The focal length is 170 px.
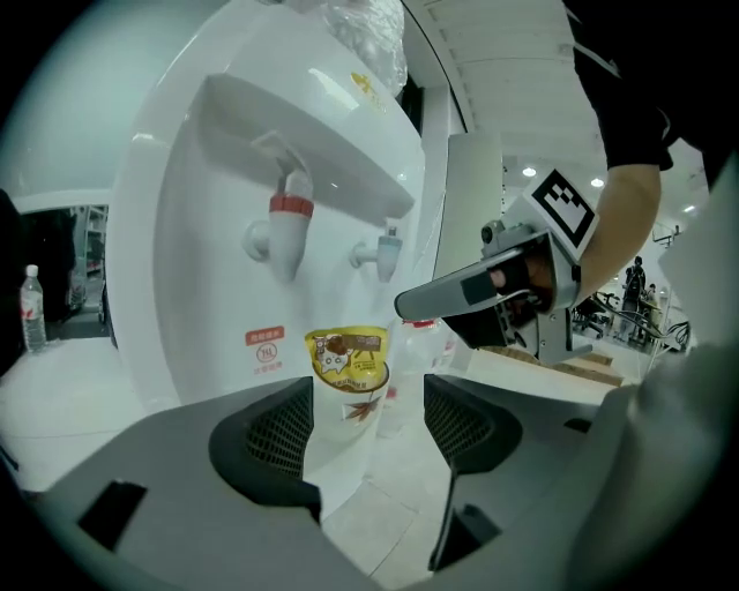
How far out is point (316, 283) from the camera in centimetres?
17.5

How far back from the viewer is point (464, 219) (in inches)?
46.27

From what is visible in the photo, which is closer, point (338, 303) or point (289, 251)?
point (289, 251)

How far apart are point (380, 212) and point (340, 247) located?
80mm

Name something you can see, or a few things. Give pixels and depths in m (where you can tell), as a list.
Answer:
- blue tap (387, 248): 0.173 m
- cup (356, 414)
- sachet (348, 357): 0.169 m
- red tap (290, 221): 0.085 m

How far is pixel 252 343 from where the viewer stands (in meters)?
0.130

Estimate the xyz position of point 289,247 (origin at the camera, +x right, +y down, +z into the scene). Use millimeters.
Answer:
(-45, -26, 91)

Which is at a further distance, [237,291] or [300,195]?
[237,291]

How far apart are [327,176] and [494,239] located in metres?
0.176

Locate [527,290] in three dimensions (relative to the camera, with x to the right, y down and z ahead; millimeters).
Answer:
(132, -3, 117)

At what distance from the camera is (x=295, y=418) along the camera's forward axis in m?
0.067

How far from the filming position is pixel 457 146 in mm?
1122

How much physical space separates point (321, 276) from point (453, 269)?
1303mm

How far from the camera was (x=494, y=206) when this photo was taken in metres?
1.032

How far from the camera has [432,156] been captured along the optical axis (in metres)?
1.251

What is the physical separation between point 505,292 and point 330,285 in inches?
6.67

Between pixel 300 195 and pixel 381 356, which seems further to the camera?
pixel 381 356

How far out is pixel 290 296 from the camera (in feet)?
0.503
